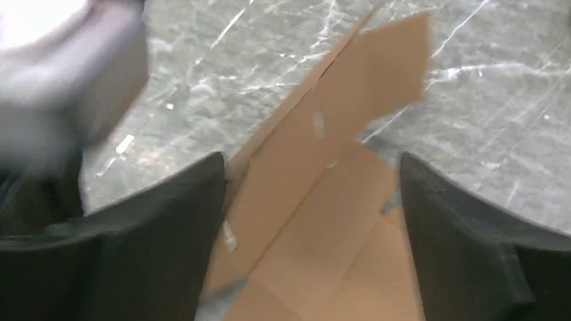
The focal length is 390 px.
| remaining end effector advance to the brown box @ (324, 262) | 3 centimetres |
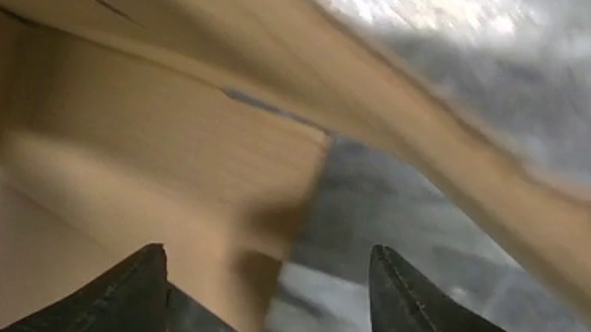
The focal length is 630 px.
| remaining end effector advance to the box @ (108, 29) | 7 centimetres |
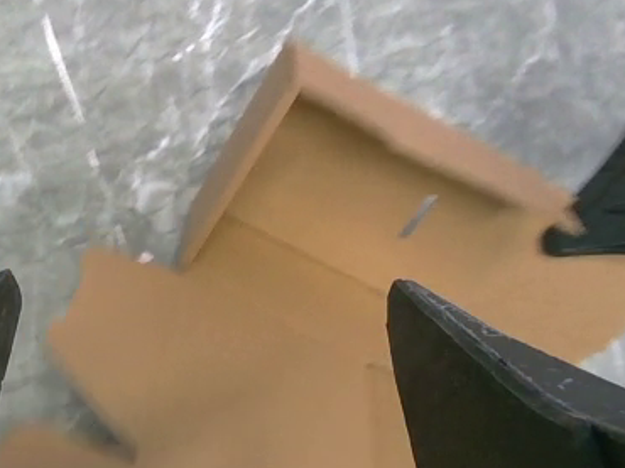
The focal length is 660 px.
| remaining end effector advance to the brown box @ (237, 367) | 6 centimetres |
